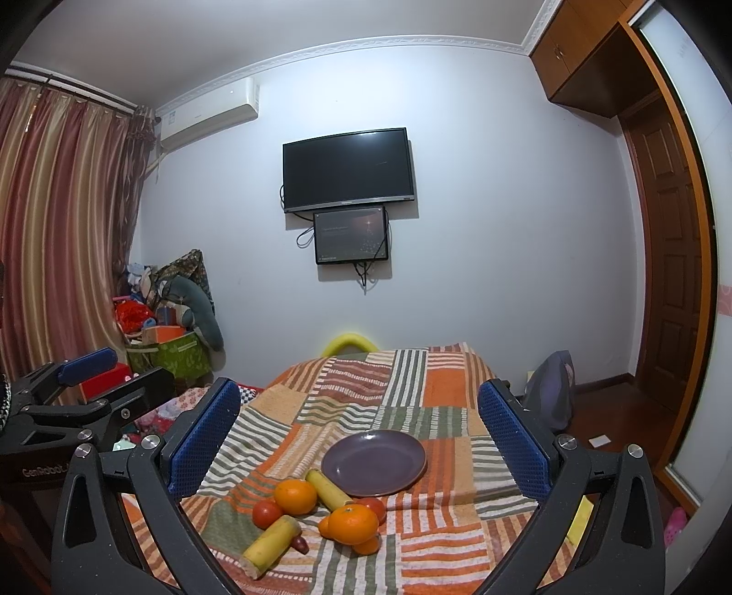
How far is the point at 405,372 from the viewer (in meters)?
0.819

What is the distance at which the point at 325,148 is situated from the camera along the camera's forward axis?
1.429 metres

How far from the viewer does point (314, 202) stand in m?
1.477

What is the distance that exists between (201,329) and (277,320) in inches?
20.57

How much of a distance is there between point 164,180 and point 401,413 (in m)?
2.306

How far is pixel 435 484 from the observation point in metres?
0.388

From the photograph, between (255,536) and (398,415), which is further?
(398,415)

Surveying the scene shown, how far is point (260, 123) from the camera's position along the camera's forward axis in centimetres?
153.5

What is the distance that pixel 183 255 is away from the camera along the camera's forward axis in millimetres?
1629

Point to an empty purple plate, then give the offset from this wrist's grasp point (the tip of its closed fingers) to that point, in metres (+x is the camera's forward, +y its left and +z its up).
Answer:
(373, 462), offset (0.344, -0.029, -0.263)

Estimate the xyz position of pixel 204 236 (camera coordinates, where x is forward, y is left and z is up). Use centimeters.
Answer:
(168.7, 104.2, 45.8)

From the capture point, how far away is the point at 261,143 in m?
1.554

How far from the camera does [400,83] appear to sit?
137.8cm

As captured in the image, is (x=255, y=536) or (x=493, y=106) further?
(x=493, y=106)

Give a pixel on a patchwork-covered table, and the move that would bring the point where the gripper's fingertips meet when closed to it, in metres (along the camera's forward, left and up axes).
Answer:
(438, 389), offset (0.589, -0.219, -0.195)

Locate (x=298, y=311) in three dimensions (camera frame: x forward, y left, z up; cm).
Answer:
(165.4, 35.2, -4.5)

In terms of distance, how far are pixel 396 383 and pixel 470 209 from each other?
3.732 ft

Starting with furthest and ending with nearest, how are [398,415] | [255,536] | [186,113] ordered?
[186,113] > [398,415] > [255,536]

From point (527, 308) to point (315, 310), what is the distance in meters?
1.259
